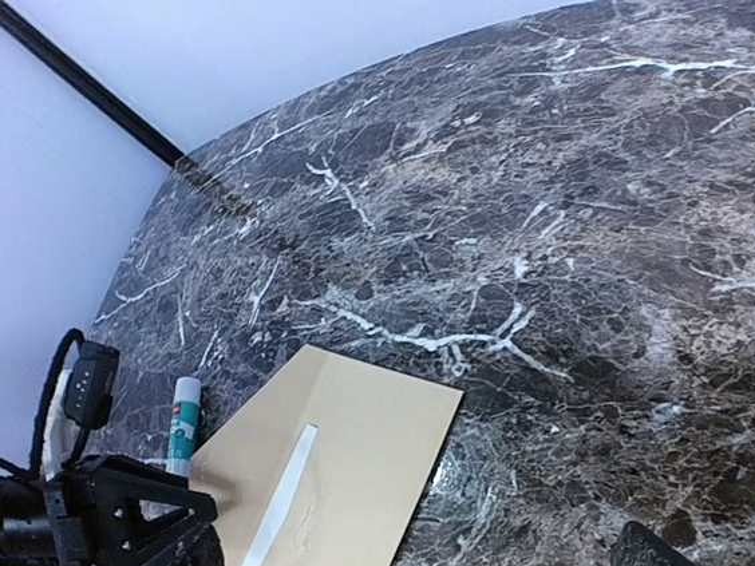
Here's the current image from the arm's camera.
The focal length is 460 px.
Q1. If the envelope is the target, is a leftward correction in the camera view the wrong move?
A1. No.

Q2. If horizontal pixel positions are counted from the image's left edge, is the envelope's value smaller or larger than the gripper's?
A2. Smaller.

